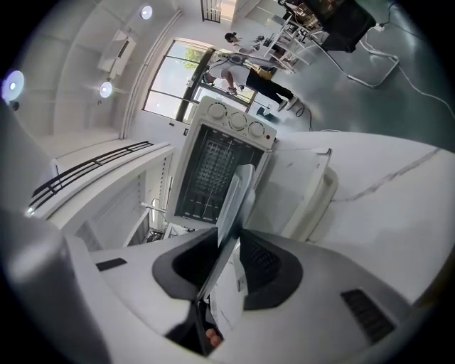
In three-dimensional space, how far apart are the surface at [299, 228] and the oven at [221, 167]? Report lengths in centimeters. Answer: ~27.4 cm.
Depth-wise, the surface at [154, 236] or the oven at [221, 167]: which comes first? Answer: The oven at [221, 167].
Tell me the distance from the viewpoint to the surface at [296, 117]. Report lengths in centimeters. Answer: ~132.3 cm.
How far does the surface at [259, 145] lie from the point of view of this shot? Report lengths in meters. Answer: ~0.324 m.
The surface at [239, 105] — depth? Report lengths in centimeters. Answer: ~372.9 cm.
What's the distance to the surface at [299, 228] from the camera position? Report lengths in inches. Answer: ~5.9 in.
